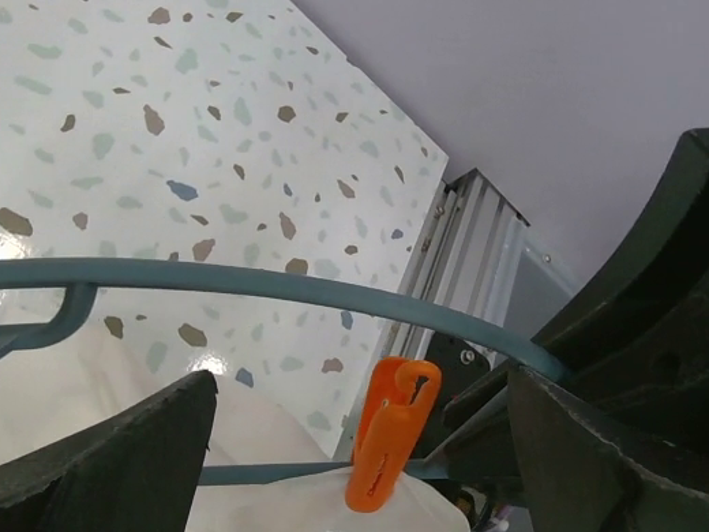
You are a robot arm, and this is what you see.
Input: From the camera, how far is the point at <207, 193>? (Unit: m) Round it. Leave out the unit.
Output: 0.40
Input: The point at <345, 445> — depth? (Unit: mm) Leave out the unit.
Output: 398
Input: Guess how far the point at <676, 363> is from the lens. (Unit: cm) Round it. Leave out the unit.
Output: 12
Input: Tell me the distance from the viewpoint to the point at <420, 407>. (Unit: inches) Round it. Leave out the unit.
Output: 6
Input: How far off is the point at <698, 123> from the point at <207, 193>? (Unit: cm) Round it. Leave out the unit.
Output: 42
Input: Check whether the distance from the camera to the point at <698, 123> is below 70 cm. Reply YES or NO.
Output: YES
